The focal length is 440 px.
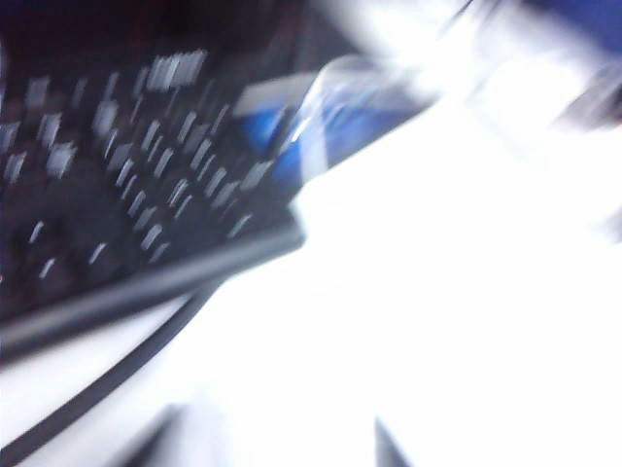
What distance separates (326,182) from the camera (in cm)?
28.0

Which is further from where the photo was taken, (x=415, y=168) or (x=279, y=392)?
(x=415, y=168)

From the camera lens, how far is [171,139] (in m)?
0.24

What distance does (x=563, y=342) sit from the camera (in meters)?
0.26

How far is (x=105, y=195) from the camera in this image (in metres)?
0.21

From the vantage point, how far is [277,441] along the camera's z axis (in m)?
0.19

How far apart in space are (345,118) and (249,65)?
75 mm

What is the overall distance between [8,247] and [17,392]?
61 millimetres

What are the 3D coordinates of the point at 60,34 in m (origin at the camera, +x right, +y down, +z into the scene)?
(-0.169, -0.131, 0.289)

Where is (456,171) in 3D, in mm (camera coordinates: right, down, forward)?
(98, -45, 315)

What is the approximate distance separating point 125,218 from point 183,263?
0.113 feet

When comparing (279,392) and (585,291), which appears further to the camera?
(585,291)

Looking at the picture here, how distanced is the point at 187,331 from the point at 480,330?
0.16 metres

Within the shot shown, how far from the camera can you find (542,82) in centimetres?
41.4

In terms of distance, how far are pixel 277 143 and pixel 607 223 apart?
24.2cm

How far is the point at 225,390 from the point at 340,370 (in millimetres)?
55

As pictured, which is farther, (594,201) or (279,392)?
(594,201)

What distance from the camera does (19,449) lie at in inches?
6.55

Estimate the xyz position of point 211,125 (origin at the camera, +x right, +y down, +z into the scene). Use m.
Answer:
(-0.061, -0.061, 0.250)

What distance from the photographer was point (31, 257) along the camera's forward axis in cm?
19.1

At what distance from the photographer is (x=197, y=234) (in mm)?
214
